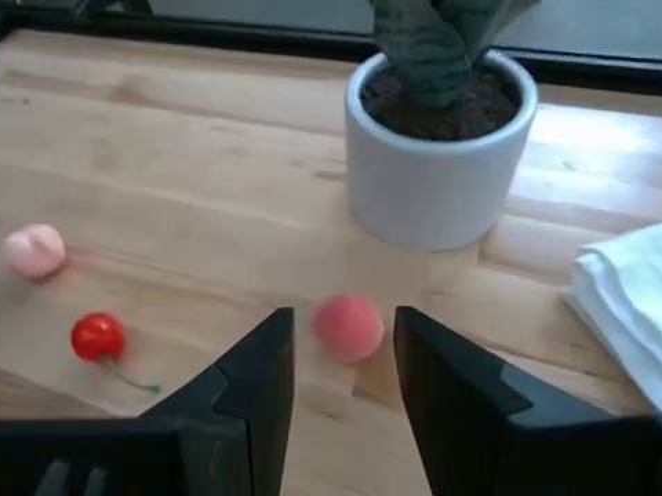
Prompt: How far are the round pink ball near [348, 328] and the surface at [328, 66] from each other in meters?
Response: approx. 0.269 metres

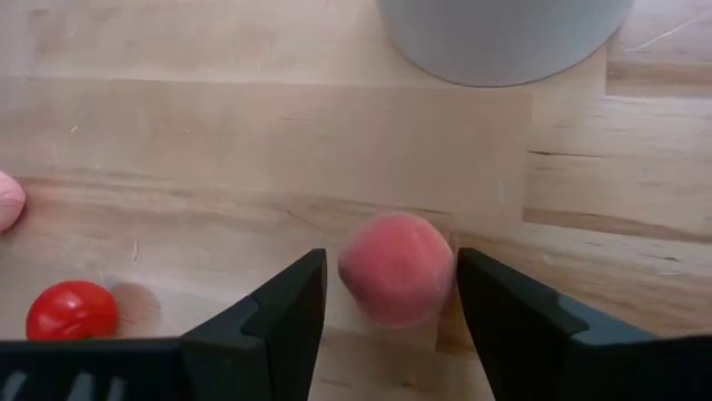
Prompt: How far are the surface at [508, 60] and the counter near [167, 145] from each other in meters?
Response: approx. 0.142 metres

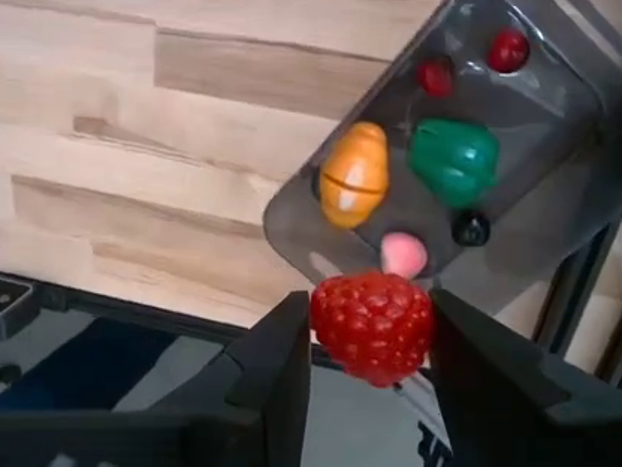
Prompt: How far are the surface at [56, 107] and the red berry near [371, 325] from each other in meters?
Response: approx. 0.346 metres

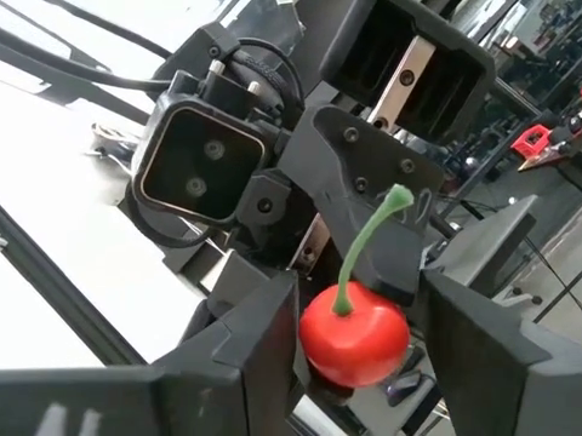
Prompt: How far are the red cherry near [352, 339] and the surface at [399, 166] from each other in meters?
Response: approx. 0.082 metres

